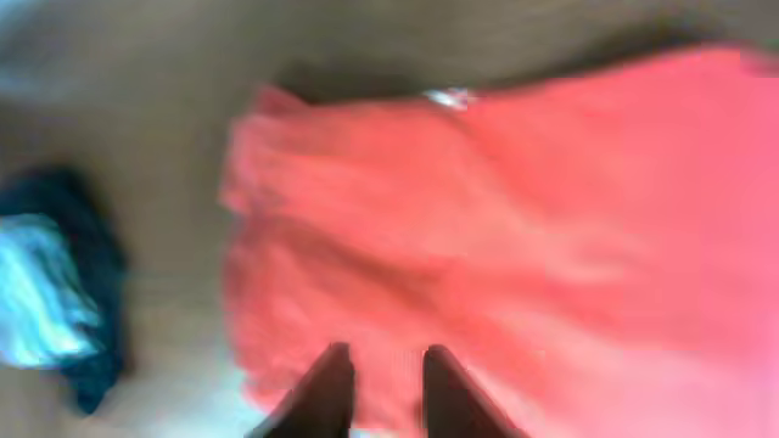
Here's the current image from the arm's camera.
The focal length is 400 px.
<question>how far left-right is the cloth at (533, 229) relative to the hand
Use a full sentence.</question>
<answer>To line the gripper up with the cloth at (533, 229), it needs to move 3.3 in to the right.</answer>
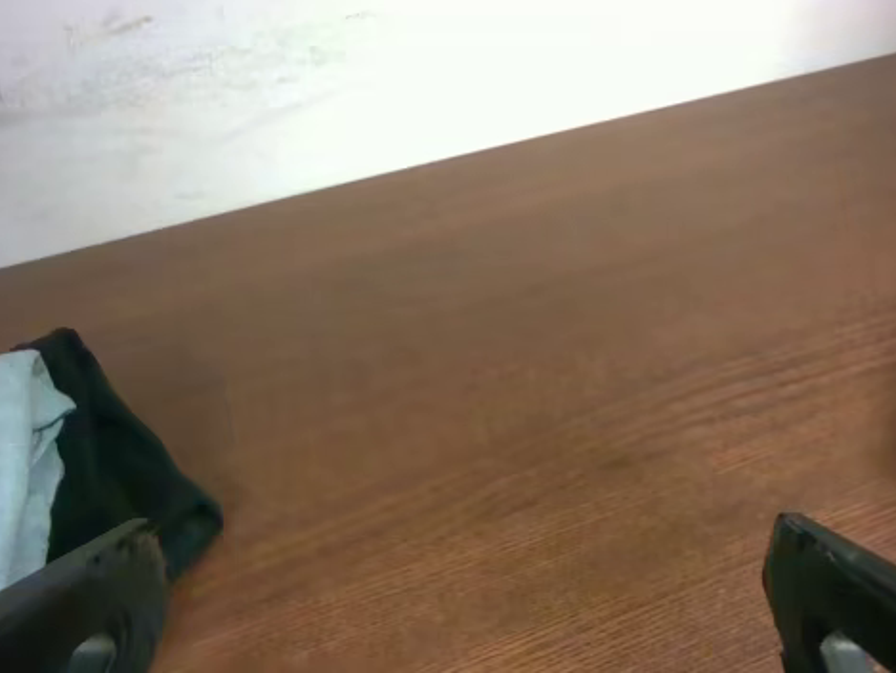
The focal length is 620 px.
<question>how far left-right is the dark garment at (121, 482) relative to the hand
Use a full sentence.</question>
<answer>To line the gripper up with the dark garment at (121, 482), it needs to move 6.4 in to the left.</answer>
